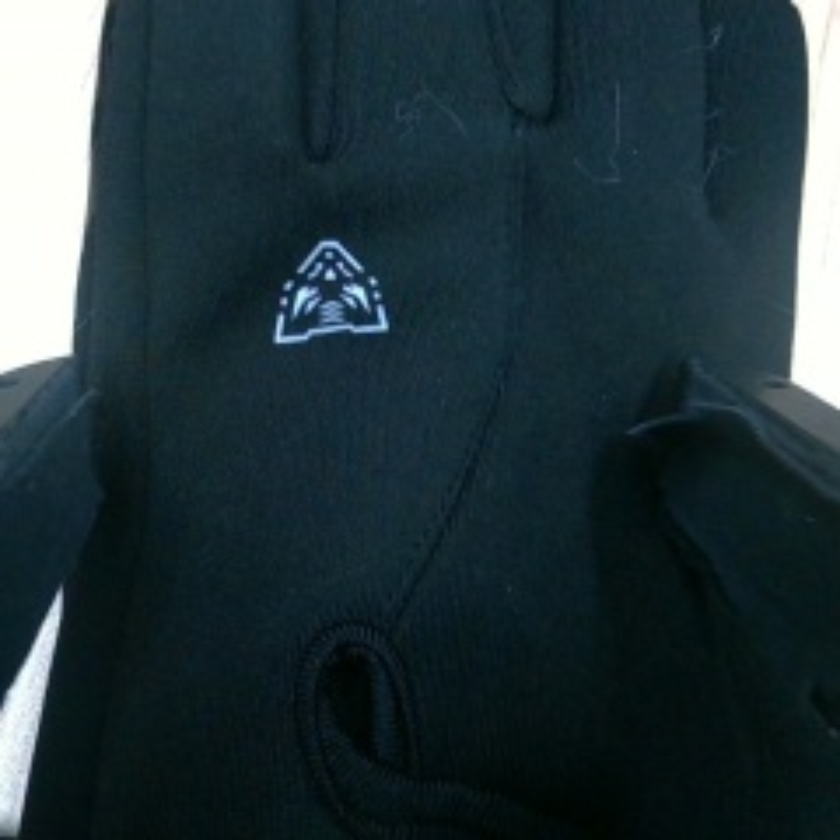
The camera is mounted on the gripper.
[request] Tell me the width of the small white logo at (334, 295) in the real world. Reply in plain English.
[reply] Around 1.2 cm, I'd say.
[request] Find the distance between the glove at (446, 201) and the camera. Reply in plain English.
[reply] Maybe 10.4 cm.
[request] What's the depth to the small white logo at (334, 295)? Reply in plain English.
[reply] Roughly 10.0 cm from the viewpoint.
